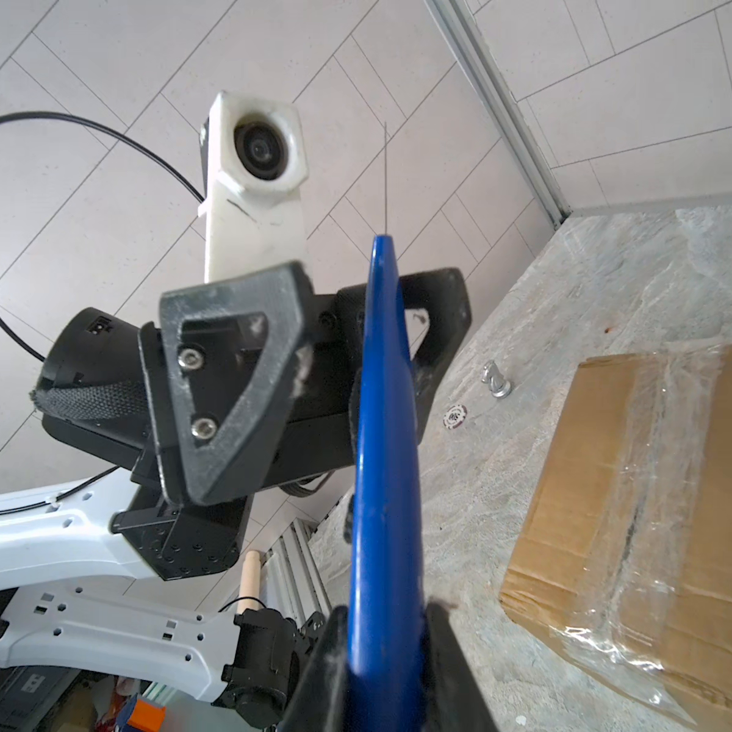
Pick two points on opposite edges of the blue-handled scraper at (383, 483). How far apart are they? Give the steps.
Actual span ≈ 1.3 cm
Endpoints: (355, 483), (419, 484)
Apparent span = √((419 - 355)² + (484 - 483)²) = 64 px
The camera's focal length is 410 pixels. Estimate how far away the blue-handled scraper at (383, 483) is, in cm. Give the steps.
Distance = focal length · actual span / apparent span = 410 · 1.3 / 64 = 8.3 cm
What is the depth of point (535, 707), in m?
0.346
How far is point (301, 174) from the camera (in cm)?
17.4
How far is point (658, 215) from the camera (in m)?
0.581
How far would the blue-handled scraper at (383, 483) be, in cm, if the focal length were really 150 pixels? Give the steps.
Distance = focal length · actual span / apparent span = 150 · 1.3 / 64 = 3.0 cm
